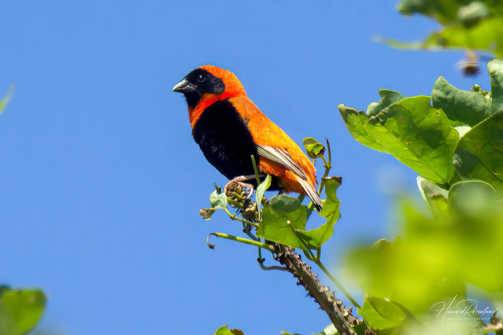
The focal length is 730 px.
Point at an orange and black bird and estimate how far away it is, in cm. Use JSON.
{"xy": [242, 135], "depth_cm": 40.4}
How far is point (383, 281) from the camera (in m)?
0.178
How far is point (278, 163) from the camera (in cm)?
39.0
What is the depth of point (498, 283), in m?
0.177
